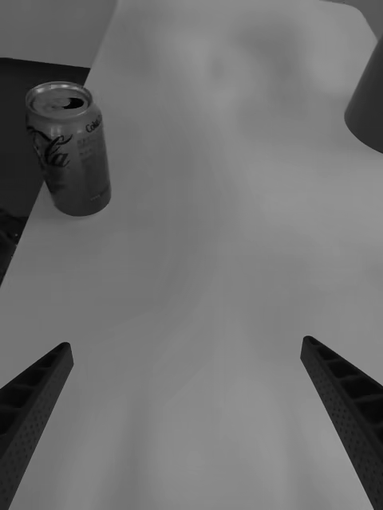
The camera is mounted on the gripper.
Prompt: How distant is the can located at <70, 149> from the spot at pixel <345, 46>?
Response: About 75.3 cm

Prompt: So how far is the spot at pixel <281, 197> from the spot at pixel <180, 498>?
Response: About 35.4 cm

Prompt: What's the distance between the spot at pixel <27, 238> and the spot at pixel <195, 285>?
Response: About 19.5 cm

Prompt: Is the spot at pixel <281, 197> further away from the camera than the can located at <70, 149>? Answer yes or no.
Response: Yes

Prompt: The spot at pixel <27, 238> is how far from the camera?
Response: About 34.8 cm

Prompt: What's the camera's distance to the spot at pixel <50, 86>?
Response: About 28.1 cm

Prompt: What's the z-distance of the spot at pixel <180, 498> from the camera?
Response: About 23.6 cm

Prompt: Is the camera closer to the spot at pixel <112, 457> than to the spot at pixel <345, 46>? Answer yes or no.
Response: Yes

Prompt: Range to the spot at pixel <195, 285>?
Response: About 33.6 cm

